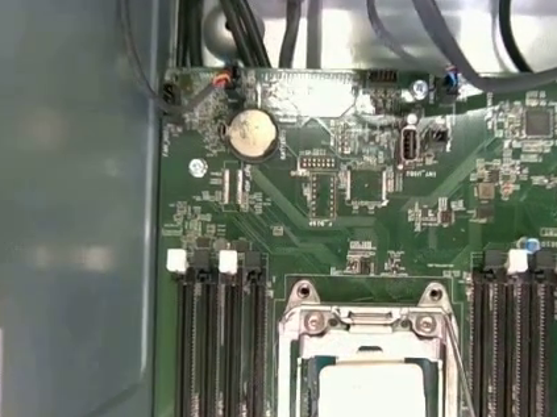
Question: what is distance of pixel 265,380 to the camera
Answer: approximately 21.7 centimeters

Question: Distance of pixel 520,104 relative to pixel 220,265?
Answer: approximately 14.5 centimeters

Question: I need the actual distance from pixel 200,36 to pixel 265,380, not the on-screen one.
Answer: approximately 16.0 centimeters

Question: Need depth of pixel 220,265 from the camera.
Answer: approximately 20.6 centimeters

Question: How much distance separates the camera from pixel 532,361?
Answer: approximately 20.4 centimeters

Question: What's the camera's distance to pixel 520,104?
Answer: approximately 22.1 centimeters

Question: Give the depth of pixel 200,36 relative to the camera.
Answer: approximately 25.4 centimeters

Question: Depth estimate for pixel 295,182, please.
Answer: approximately 22.6 centimeters

